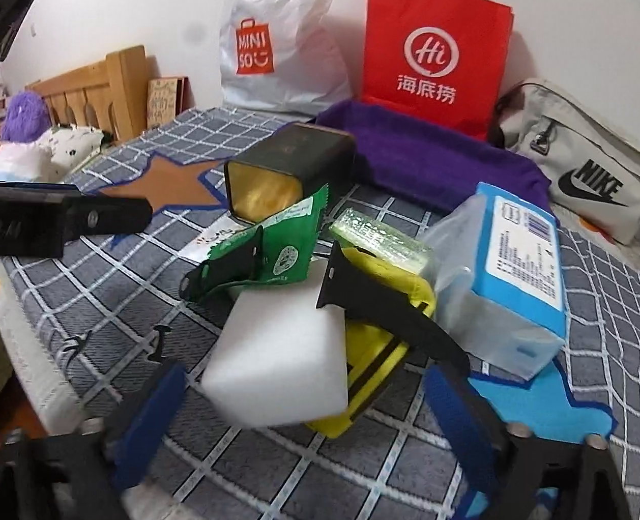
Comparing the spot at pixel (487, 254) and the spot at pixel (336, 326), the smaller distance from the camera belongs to the spot at pixel (336, 326).
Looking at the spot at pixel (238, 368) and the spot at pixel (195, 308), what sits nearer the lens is the spot at pixel (238, 368).
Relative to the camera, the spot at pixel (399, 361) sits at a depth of 14.6 cm.
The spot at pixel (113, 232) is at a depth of 11.6 cm.
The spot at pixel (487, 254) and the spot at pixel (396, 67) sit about 39.1 cm from each other.
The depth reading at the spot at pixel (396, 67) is 43.0 cm.
